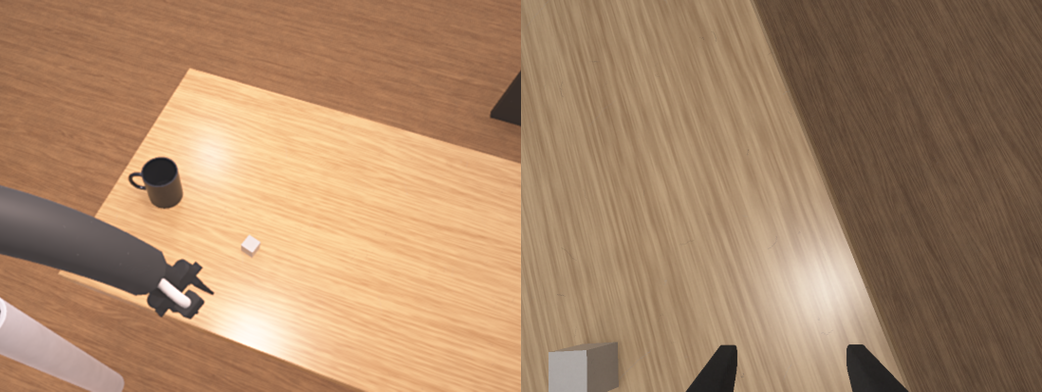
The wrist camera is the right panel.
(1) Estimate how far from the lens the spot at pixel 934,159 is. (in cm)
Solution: That's 115.9 centimeters.
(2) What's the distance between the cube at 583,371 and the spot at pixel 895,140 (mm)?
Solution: 1079 millimeters
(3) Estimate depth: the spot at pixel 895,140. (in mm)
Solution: Maybe 1199 millimeters.
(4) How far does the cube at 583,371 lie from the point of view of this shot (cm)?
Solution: The cube at 583,371 sits about 25.6 centimeters away.
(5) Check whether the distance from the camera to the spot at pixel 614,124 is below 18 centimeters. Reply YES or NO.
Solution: NO
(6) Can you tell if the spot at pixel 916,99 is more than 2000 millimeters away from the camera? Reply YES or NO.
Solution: NO
